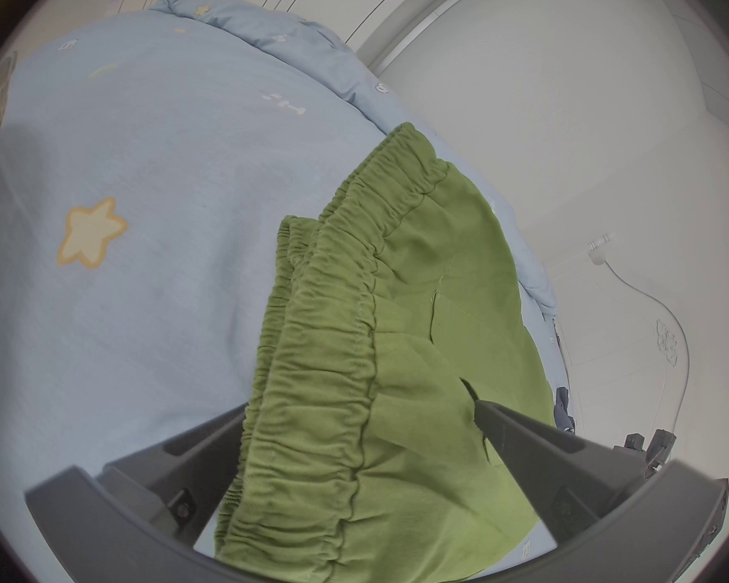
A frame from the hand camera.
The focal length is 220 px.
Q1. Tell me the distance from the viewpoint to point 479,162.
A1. Close to 120.4 cm.

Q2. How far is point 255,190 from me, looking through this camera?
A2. 11.3 cm, roughly.

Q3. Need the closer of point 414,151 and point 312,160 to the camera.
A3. Point 414,151.

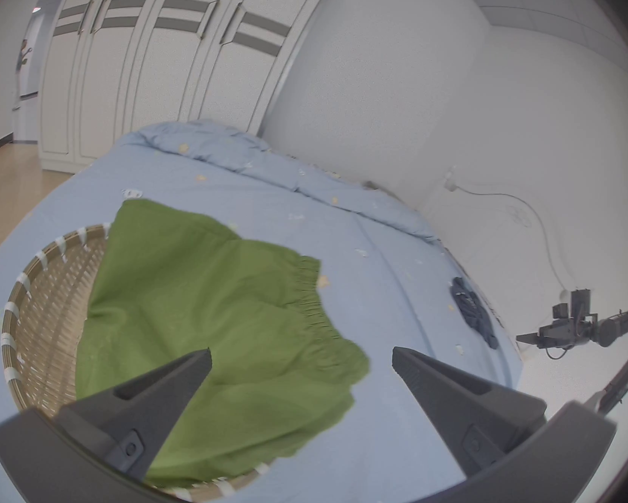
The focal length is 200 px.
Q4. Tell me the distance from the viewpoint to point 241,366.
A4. Close to 14.6 cm.

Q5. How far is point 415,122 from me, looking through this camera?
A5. 160.7 cm, roughly.

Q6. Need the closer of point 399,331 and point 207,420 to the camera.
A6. Point 207,420.

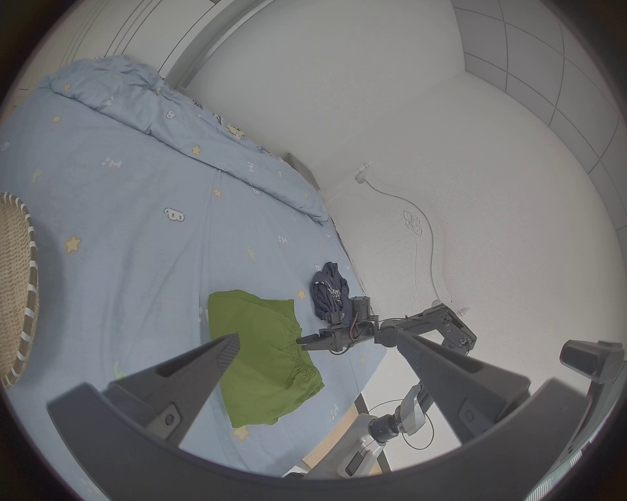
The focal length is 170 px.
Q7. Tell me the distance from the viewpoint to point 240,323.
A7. Close to 31.5 cm.

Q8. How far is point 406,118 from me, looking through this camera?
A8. 130.1 cm, roughly.

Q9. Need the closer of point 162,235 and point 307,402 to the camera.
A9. Point 162,235.

